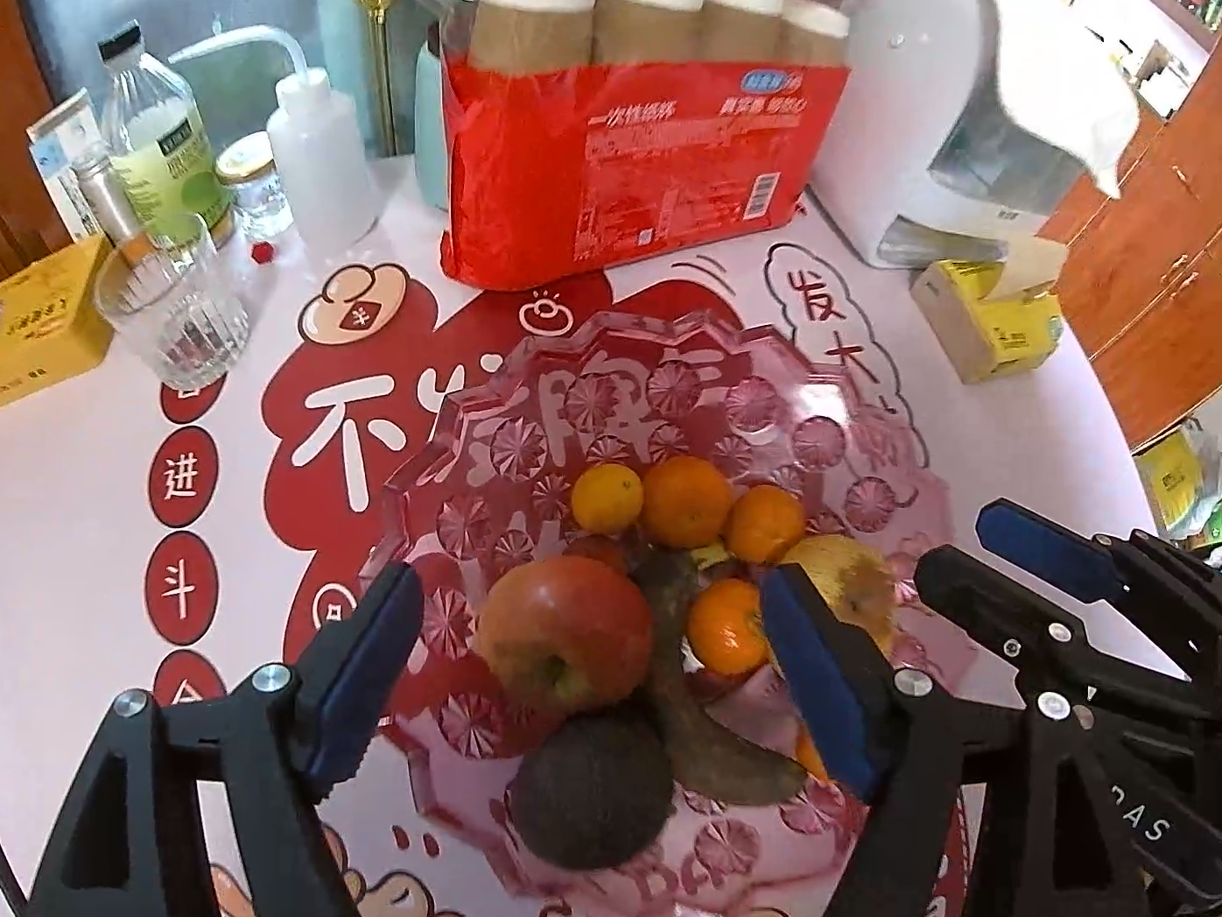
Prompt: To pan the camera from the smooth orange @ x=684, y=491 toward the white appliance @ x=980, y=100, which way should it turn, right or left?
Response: right

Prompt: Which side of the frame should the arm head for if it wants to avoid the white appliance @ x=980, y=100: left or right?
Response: left

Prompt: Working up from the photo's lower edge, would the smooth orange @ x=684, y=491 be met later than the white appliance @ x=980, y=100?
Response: no

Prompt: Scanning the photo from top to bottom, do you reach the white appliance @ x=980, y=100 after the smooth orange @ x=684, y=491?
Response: no

